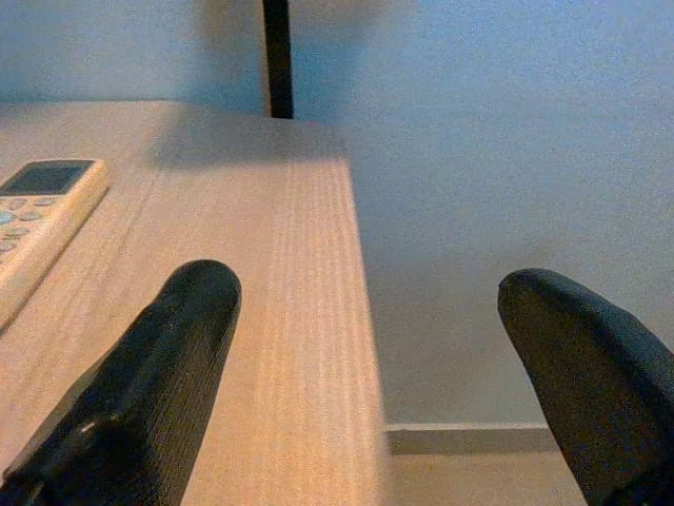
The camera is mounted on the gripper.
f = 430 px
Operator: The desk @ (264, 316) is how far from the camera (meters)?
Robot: ~0.21 meters
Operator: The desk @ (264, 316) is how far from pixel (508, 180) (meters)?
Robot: ~0.38 meters
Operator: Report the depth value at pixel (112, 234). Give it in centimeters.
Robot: ~26 centimeters
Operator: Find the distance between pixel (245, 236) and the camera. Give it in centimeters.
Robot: ~27 centimeters
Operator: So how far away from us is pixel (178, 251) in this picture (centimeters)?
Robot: ~25 centimeters
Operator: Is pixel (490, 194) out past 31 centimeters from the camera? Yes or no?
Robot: yes
